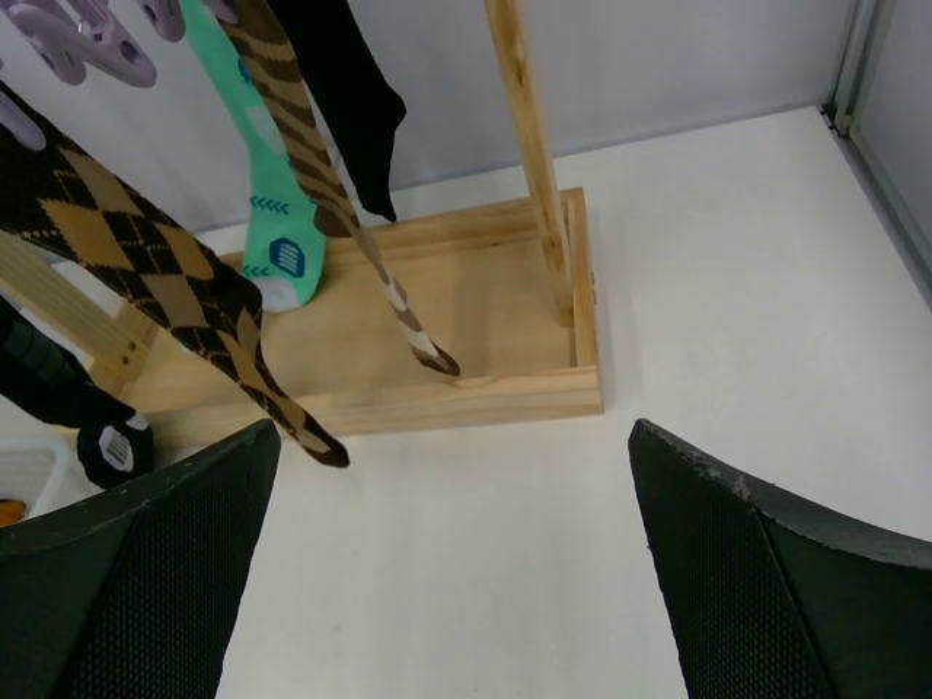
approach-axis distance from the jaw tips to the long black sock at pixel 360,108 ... 15.5 inches.
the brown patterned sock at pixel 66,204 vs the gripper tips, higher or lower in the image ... Higher.
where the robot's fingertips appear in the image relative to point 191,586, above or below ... Above.
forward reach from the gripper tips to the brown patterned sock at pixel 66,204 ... 5.7 inches.
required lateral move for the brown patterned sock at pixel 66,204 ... Left.
